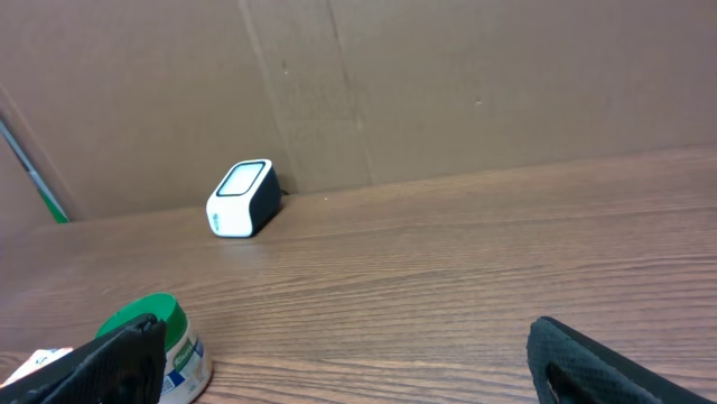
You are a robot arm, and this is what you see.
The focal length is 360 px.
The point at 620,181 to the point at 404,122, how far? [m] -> 0.310 meters
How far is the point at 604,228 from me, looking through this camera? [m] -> 0.398 meters
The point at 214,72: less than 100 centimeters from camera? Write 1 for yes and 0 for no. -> 1
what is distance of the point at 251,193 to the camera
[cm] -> 57.1 centimeters
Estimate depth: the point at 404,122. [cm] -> 59.4 centimeters
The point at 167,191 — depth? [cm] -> 80.8 centimeters
